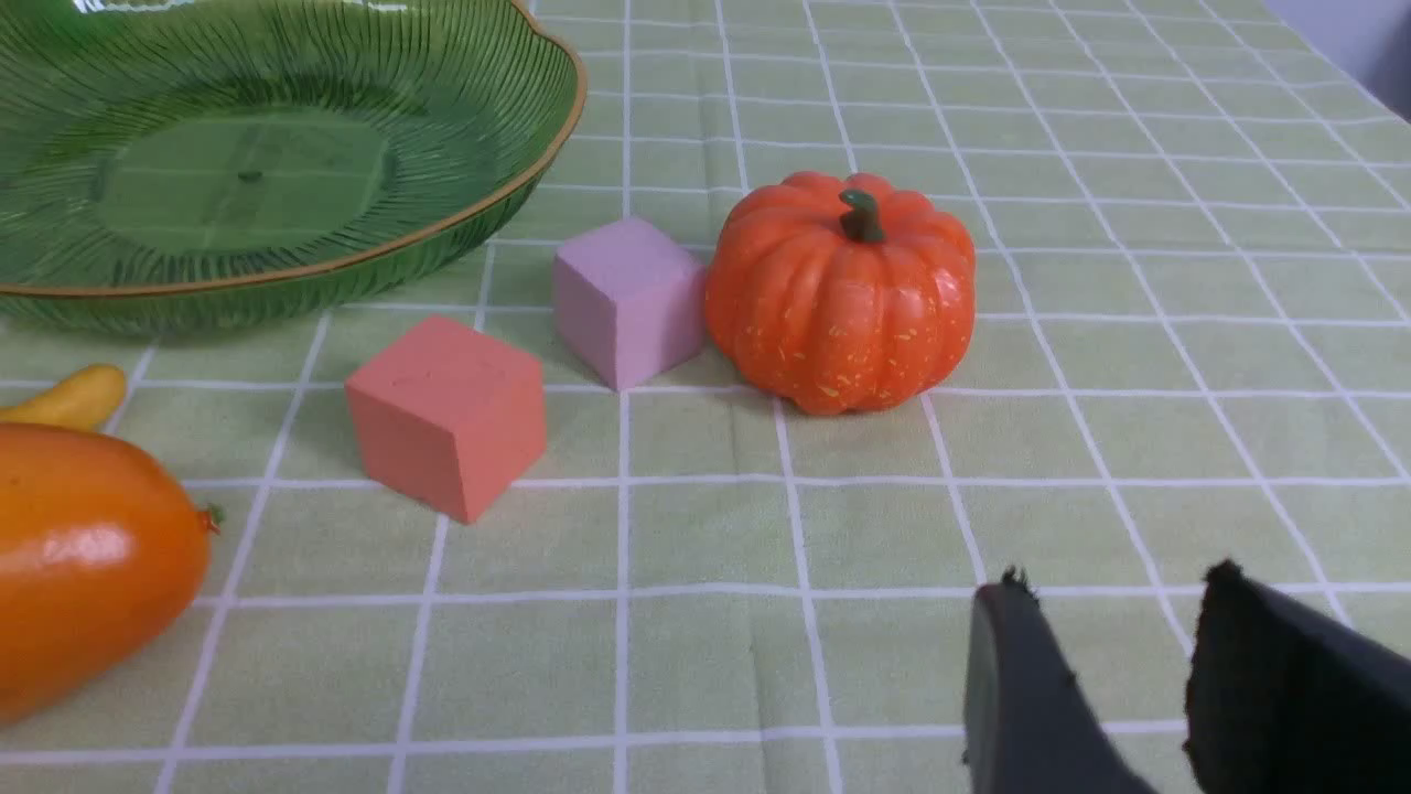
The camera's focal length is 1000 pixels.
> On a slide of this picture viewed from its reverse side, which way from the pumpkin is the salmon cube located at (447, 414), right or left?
Right.
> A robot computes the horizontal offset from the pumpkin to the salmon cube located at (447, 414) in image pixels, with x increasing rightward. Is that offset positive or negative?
Negative.
